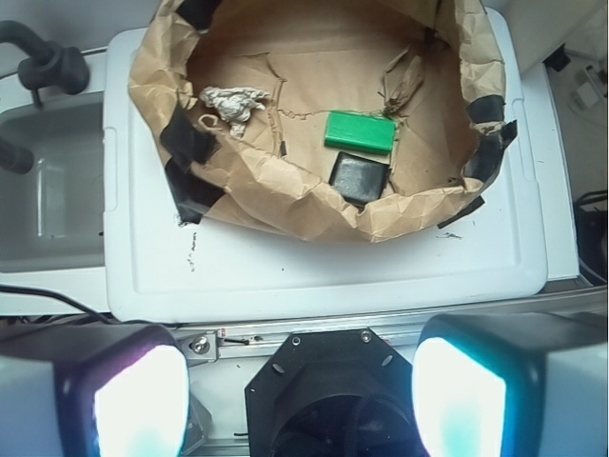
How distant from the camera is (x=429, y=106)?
0.961 feet

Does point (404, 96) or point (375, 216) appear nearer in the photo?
point (375, 216)

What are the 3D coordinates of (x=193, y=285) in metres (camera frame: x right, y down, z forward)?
(-0.086, 0.047, 0.282)

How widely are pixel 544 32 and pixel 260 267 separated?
327 millimetres

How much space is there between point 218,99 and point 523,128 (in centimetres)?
29.0

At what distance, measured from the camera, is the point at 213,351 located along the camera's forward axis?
27.3cm

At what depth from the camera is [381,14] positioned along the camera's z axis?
0.29 meters

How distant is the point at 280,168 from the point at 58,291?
10.04 inches

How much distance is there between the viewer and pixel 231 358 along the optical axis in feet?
0.91

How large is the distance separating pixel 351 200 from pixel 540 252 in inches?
7.37

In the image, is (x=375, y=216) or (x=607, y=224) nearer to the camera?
(x=375, y=216)

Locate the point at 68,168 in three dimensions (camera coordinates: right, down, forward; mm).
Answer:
(-216, -63, 295)

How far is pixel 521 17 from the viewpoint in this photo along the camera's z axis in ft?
0.88

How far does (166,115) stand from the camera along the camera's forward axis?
191 millimetres

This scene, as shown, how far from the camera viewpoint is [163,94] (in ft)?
0.63

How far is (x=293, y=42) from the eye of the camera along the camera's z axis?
29.9 centimetres

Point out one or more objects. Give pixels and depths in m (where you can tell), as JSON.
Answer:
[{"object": "chip", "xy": [361, 131], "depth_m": 0.281}, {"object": "black square", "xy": [359, 177], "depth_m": 0.278}, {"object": "string", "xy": [230, 100]}]
